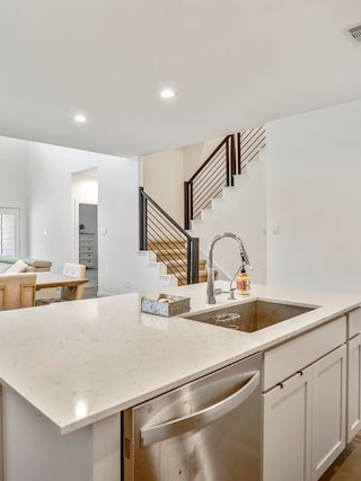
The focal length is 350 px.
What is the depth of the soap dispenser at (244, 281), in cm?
212.1
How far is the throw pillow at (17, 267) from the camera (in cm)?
523.8
